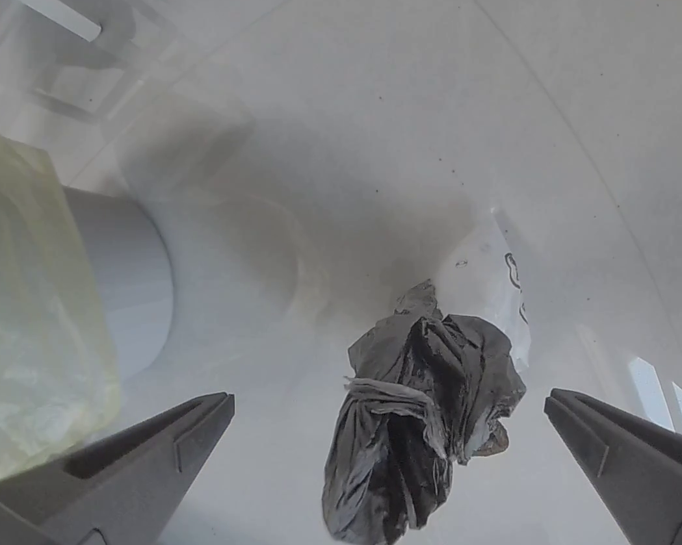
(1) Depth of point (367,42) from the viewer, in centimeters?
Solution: About 24.7 cm
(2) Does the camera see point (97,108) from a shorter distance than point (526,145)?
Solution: No
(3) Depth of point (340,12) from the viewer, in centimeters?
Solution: About 25.0 cm
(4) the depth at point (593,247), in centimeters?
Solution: About 21.4 cm
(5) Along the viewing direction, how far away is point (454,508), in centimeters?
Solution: About 25.6 cm
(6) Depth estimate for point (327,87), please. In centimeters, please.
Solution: About 25.9 cm
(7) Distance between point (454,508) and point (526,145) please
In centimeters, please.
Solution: About 31.1 cm
